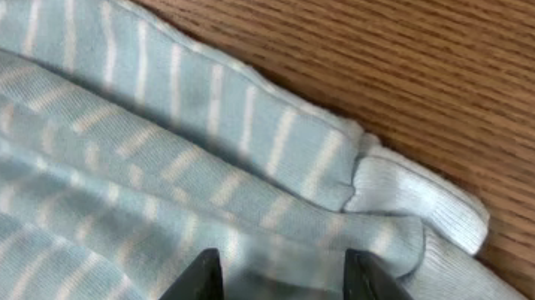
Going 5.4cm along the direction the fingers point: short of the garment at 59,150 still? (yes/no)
No.
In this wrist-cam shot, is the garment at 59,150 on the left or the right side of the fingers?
Left.
